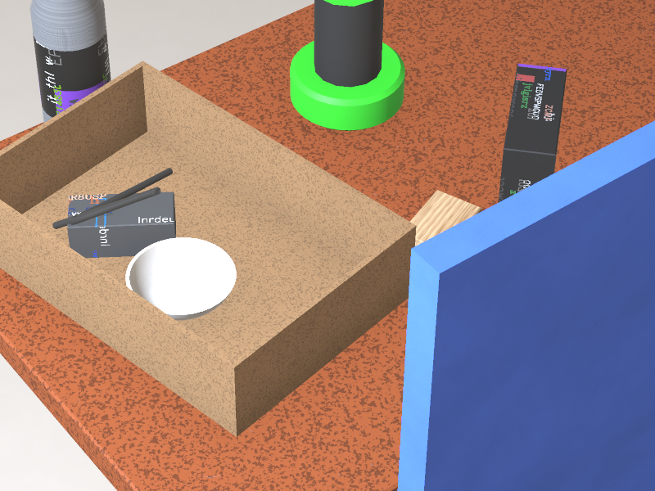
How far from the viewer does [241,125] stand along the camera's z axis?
1527mm

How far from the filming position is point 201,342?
1.353 metres

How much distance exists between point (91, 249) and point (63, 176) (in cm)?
9.2

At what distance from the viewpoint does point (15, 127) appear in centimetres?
302.8

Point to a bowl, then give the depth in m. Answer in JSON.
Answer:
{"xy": [182, 277], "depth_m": 1.497}

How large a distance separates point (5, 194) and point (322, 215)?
0.257m

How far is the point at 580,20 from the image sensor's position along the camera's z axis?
1.758m

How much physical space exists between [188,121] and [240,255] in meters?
0.133

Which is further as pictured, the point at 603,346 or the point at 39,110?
the point at 39,110

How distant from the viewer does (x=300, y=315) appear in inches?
54.06

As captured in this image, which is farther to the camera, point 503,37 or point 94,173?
point 503,37

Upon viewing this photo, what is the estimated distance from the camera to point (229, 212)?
1.559 metres

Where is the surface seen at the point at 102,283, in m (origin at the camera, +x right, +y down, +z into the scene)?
(-0.167, 0.028, 1.405)

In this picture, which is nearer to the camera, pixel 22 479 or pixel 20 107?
pixel 22 479

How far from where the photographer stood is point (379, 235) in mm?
1475

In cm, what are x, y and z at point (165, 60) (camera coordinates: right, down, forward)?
(-27.0, -30.8, 315.6)

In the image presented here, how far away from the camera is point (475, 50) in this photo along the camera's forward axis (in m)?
1.724

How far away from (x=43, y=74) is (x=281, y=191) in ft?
0.722
